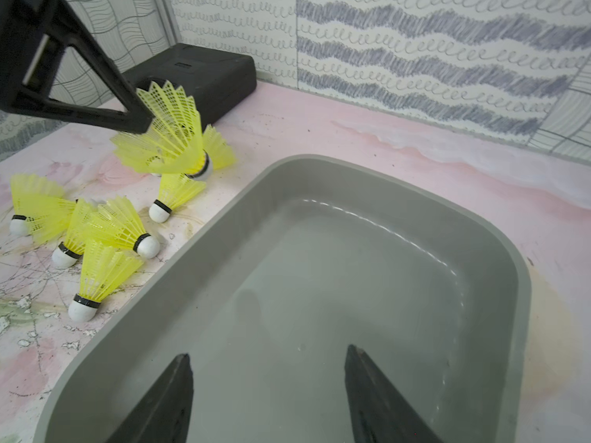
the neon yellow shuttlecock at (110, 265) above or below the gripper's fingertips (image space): above
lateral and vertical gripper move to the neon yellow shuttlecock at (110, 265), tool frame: left 16.8 centimeters, down 7.9 centimeters
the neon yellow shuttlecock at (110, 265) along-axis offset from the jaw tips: 16.3 centimeters
